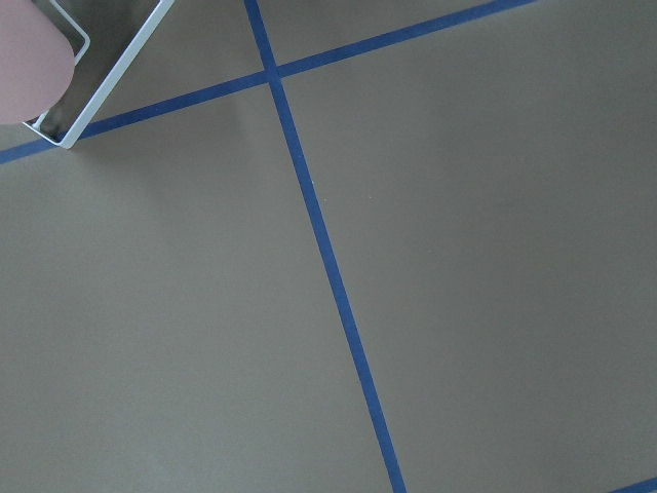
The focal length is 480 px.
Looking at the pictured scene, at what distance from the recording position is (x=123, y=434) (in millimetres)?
372

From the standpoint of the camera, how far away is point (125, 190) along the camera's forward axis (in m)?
0.372

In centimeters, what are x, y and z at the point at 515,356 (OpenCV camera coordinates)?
(14.7, 8.4, 37.5)

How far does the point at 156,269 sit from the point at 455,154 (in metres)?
0.250

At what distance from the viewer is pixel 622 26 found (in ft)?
1.234

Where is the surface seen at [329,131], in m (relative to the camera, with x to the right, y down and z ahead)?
(0.000, -0.092, 0.374)

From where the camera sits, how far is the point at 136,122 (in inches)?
14.67

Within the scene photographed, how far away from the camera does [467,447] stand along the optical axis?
1.228ft

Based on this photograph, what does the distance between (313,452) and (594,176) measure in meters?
0.310

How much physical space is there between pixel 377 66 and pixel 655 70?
221 mm

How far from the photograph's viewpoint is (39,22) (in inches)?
11.17

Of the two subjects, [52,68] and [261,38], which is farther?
[261,38]

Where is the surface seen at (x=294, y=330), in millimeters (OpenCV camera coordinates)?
(-27, 63, 373)

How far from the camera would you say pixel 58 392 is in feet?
1.218

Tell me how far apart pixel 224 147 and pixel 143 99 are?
74 millimetres

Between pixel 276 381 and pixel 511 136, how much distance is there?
0.266 m

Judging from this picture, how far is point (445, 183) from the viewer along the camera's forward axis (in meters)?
0.375

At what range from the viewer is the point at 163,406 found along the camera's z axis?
37.2cm

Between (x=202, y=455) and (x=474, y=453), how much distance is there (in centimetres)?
21.3

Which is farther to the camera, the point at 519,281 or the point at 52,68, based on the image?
the point at 519,281
